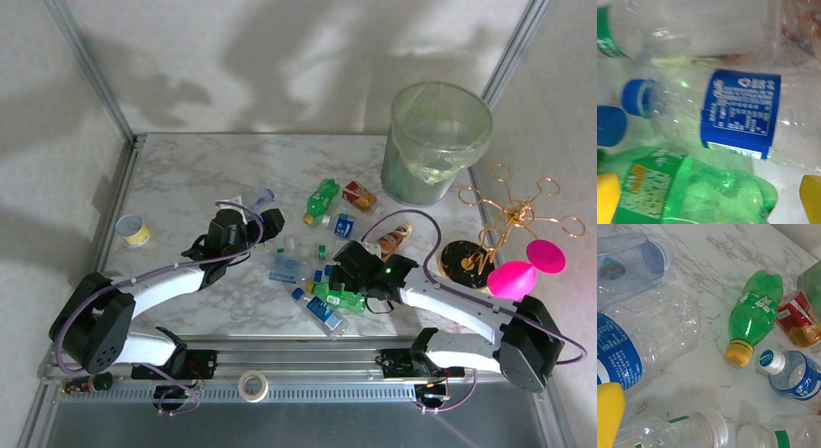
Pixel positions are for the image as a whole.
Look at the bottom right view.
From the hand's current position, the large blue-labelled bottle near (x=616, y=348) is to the left.
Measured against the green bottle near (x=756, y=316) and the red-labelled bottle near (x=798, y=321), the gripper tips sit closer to the green bottle.
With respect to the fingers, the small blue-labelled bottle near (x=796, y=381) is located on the right.
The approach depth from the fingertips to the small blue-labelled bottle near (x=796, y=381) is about 13.4 centimetres.
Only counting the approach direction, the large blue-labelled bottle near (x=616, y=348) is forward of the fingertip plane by 4.1 centimetres.
